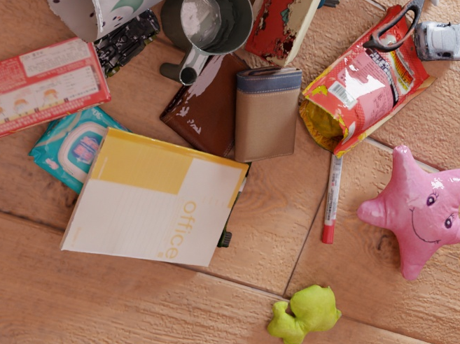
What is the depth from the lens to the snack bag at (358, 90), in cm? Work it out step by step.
Opposite edges: (312, 137), (413, 41)
Actual span across the view: about 18.7 cm
Apparent span = sqrt((413 - 312)^2 + (137 - 41)^2) = 139 px
Focal length: about 640 px
Distance from the camera = focal length * actual span / apparent span = 640 * 18.7 / 139 = 86.1 cm
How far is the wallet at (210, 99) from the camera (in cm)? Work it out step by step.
Opposite edges: (247, 65), (187, 143)
Actual span across the view: about 12.2 cm
Apparent span = sqrt((247 - 187)^2 + (143 - 65)^2) = 98 px
Distance from the camera = focal length * actual span / apparent span = 640 * 12.2 / 98 = 79.7 cm
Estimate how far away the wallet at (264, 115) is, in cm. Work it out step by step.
Opposite edges: (268, 67), (268, 159)
Actual span across the view: about 11.5 cm
Apparent span = 159 - 67 = 92 px
Distance from the camera = focal length * actual span / apparent span = 640 * 11.5 / 92 = 80.0 cm
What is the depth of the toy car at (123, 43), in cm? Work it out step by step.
Opposite edges: (98, 61), (159, 24)
Actual span across the view: about 8.2 cm
Apparent span = sqrt((159 - 98)^2 + (61 - 24)^2) = 71 px
Distance from the camera = focal length * actual span / apparent span = 640 * 8.2 / 71 = 73.9 cm
